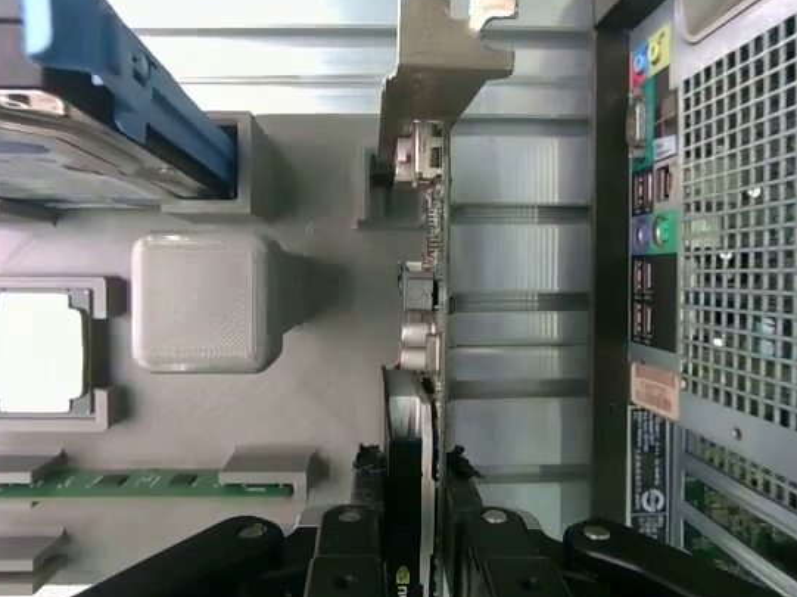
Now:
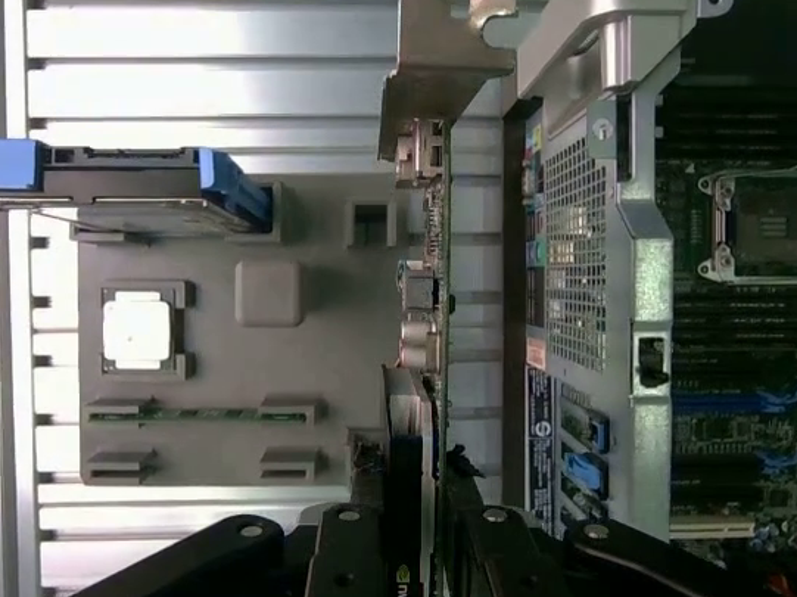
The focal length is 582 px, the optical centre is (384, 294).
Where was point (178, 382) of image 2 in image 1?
[98, 432]
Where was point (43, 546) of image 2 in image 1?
out of view
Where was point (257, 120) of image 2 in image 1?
[219, 33]
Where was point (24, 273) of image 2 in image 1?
out of view
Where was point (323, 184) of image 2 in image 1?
[319, 131]
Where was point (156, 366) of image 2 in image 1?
[64, 407]
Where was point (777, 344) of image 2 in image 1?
out of view
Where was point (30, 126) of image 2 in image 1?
out of view
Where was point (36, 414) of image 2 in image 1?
out of view
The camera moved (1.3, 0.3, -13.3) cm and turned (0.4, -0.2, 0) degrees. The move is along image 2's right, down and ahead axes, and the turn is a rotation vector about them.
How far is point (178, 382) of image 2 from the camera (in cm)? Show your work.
In image 1: (98, 432)
Lens distortion: small
Corrected for the turn = (98, 432) rotated by (-0.4, 0.2, 0) degrees = (100, 436)
Shift in x = 100 - 178 = -78 px
Pixels from centre = 100 - 384 = -284 px
Depth = (focal length · move right - pixels from centre · move ahead) / shift = (582 · 1.3 - (-284) · (-13.3)) / (-78) = (756.6 - 3777.2) / (-78) = -3020.6 / (-78) = 38.7 cm
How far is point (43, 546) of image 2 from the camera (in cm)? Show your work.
In image 1: out of view, so can't triangulate
Depth ≈ 39.8 cm
